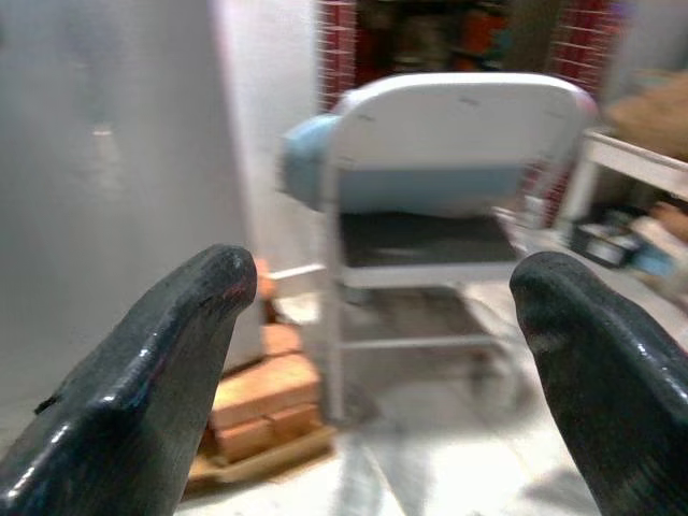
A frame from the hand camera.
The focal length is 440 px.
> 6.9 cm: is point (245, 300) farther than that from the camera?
Yes
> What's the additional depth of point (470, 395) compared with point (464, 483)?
15.8 cm
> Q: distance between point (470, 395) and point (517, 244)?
37.1 cm
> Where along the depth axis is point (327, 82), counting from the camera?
99.9 cm
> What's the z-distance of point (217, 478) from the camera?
82.1 cm
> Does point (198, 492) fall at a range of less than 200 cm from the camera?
Yes
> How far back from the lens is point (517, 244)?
85.2 cm
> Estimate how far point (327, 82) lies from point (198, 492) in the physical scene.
90.7 cm
